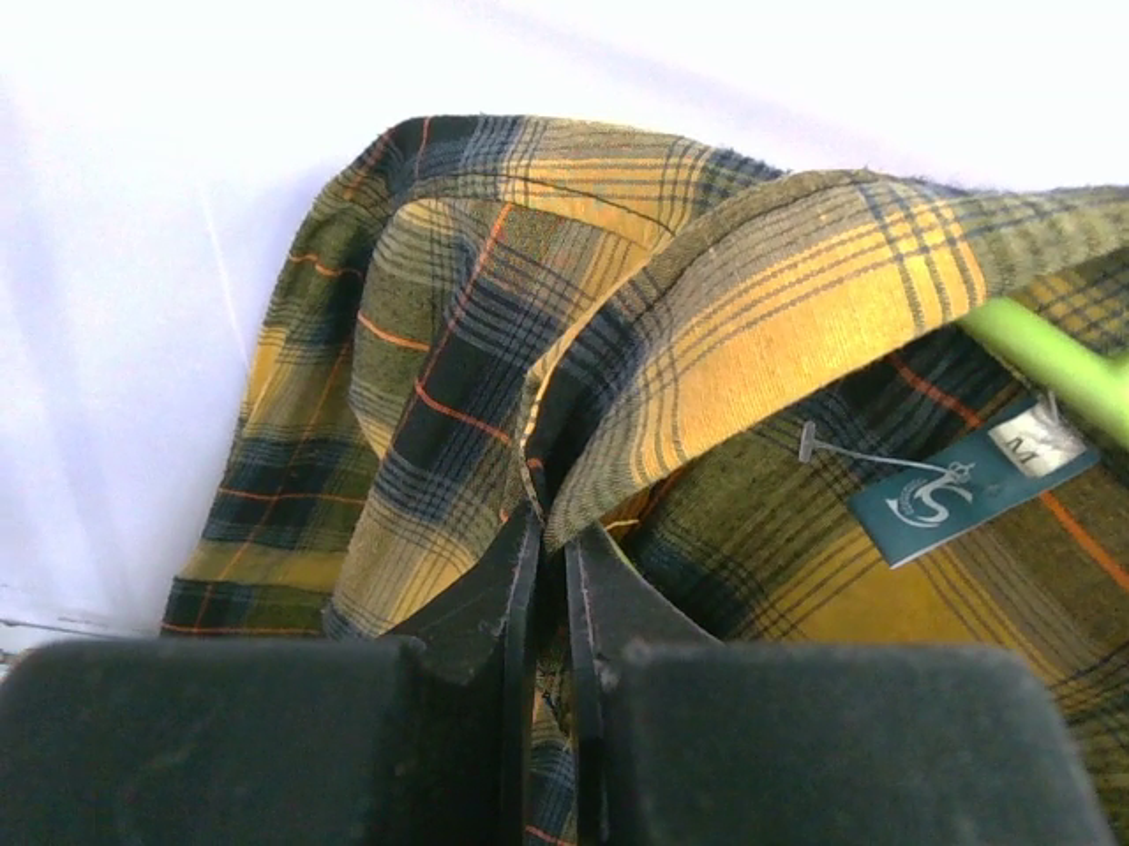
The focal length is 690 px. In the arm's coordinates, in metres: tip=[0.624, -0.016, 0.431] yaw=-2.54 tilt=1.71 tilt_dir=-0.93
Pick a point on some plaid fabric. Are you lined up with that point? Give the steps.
Plaid fabric: pixel (593, 321)
Going straight down, the gripper lands at: (552, 518)
Offset right in the image ~ -0.004 m
Offset up in the image ~ 0.021 m
Image right, in the arm's axes = (cos(yaw), sin(yaw)) = (cos(-2.54), sin(-2.54)) = (-0.824, -0.566)
Image up, in the arm's axes = (-sin(yaw), cos(yaw)) = (0.566, -0.824)
Move = offset right * image right + offset up * image up = -0.004 * (-0.824, -0.566) + 0.021 * (0.566, -0.824) = (0.015, -0.015) m
New position = tip + move = (0.624, -0.016) + (0.015, -0.015) = (0.639, -0.031) m
Length of the move = sqrt(0.015**2 + (-0.015)**2) = 0.021 m
Lined up (within 0.02 m)? 0.021 >= 0.02, so no
